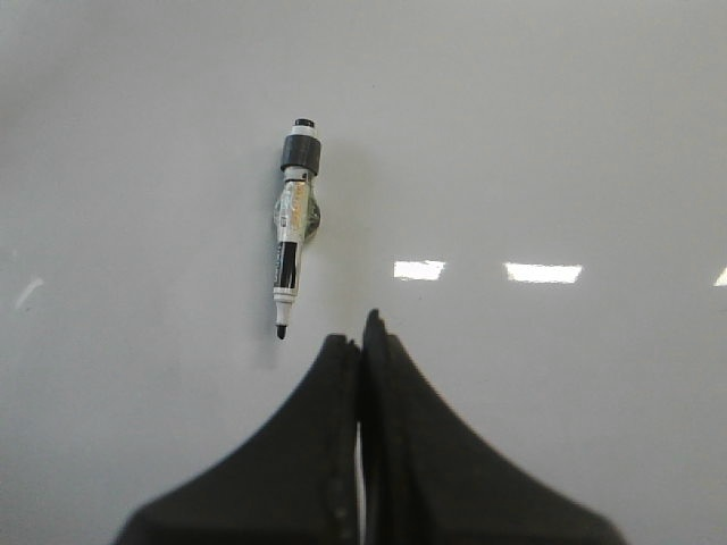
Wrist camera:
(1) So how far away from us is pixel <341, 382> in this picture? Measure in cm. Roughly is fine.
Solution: 10 cm
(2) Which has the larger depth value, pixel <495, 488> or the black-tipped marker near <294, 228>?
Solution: The black-tipped marker near <294, 228>
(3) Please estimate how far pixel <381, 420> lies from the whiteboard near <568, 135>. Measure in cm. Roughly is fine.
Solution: 34 cm
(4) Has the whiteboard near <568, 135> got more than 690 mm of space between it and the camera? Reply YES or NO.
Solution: NO
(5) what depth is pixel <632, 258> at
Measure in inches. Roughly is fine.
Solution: 15 in
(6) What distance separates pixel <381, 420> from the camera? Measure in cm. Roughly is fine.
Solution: 9 cm
